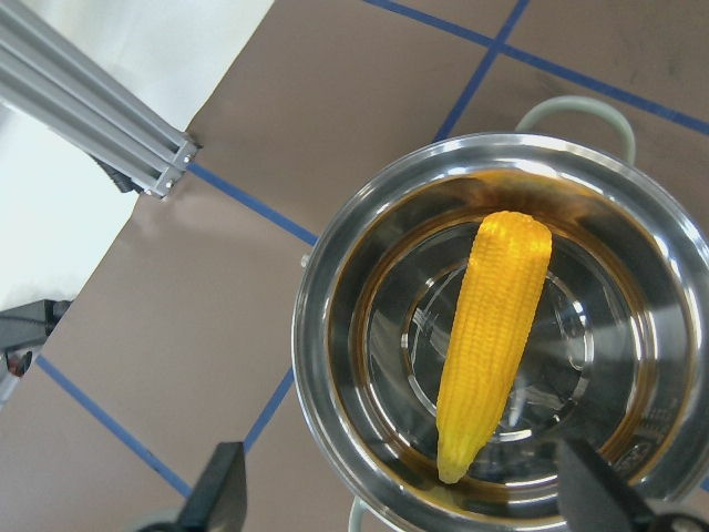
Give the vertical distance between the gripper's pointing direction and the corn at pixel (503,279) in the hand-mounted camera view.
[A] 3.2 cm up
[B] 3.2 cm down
[A]
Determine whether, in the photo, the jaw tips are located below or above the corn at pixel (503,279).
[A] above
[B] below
[B]
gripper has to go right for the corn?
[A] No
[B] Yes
[B]
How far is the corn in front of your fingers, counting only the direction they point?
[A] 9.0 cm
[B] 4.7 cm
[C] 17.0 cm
[C]
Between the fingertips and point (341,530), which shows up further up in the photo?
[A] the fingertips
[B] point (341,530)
[A]
